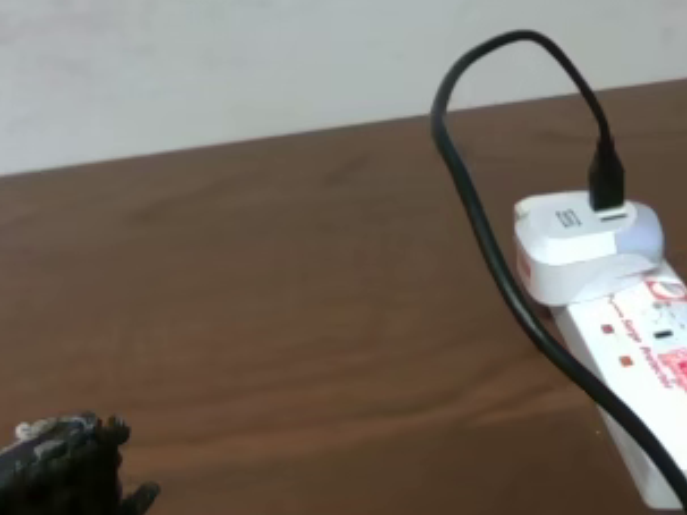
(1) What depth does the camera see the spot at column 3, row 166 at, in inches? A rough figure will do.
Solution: 25 inches
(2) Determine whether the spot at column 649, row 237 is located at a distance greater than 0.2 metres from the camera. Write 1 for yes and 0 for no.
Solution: 1
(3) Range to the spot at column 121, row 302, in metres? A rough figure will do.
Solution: 0.46 metres
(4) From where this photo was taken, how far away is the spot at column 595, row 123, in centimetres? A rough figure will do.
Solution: 54 centimetres
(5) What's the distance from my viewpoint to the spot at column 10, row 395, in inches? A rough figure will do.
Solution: 16 inches
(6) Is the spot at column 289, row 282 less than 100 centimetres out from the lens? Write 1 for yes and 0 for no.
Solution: 1
